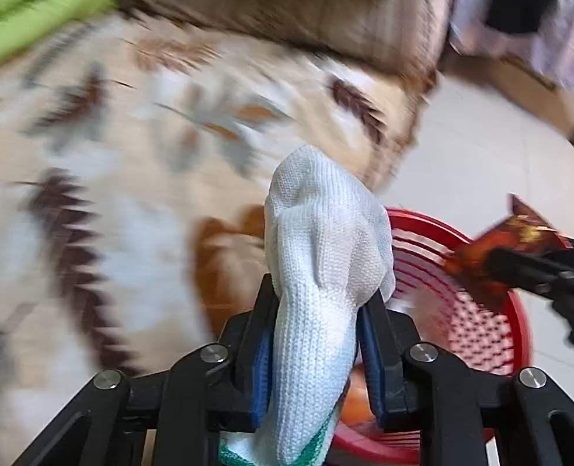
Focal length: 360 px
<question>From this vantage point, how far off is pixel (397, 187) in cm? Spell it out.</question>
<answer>one hundred centimetres</answer>
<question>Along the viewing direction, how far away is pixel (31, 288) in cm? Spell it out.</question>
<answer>twenty centimetres</answer>
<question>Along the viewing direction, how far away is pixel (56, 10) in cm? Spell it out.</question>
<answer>forty-three centimetres</answer>
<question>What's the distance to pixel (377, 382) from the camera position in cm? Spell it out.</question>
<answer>eight centimetres</answer>
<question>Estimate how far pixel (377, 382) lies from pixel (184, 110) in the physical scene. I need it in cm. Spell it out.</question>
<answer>thirty-five centimetres</answer>
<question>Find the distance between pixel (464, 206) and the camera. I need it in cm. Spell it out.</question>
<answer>ninety-nine centimetres</answer>
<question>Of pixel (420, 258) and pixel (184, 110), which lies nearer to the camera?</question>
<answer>pixel (420, 258)</answer>
